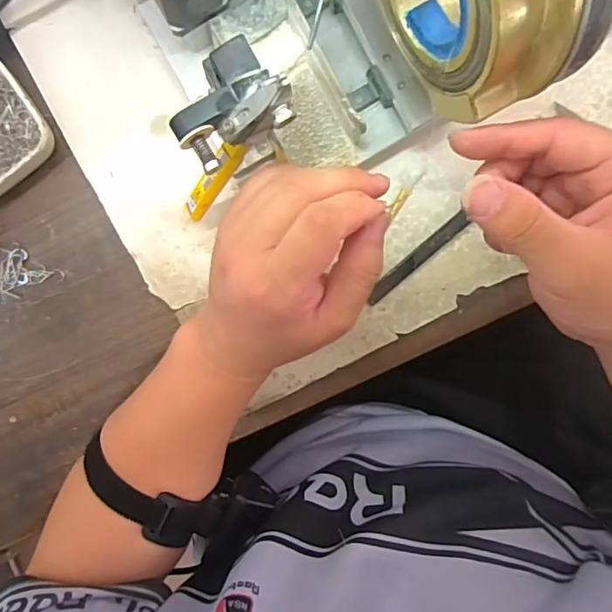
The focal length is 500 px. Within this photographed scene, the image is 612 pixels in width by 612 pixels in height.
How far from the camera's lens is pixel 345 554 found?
31.7 cm

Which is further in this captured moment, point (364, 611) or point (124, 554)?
point (124, 554)

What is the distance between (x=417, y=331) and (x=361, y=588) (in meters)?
0.181

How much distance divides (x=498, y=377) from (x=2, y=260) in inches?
16.72

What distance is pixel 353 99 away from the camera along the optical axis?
357mm

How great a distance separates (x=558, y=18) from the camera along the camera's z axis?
20.5 centimetres

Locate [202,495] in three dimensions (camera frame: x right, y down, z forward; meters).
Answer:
(-0.071, 0.128, 0.327)

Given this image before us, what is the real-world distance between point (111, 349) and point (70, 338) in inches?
1.35

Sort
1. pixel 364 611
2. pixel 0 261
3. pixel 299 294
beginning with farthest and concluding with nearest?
pixel 0 261
pixel 364 611
pixel 299 294

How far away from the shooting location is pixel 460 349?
18.32 inches

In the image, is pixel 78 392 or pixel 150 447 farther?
pixel 78 392

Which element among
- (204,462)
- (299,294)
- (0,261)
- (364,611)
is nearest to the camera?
(299,294)

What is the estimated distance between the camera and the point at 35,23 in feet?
1.128

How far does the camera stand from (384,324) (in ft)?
1.268

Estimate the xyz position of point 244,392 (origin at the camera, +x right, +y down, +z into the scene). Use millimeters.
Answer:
(-40, 55, 311)

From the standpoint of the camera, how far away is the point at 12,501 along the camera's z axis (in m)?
0.375

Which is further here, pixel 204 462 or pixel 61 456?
pixel 61 456

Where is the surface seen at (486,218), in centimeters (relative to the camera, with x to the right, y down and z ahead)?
(8.2, -4.0, 24.8)

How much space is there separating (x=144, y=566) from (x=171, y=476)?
79mm

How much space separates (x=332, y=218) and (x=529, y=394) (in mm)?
312

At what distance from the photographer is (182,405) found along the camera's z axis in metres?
0.297

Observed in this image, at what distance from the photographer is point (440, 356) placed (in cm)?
46.3

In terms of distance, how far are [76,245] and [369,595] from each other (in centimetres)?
31.3
